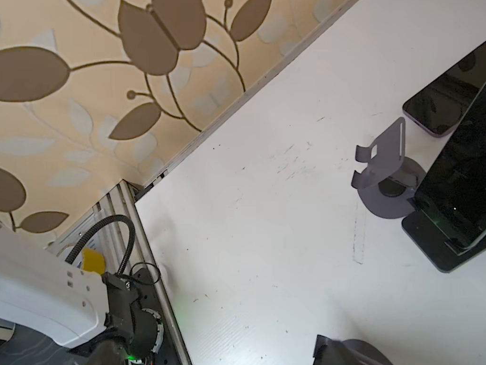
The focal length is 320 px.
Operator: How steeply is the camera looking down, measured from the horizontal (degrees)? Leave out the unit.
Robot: 53
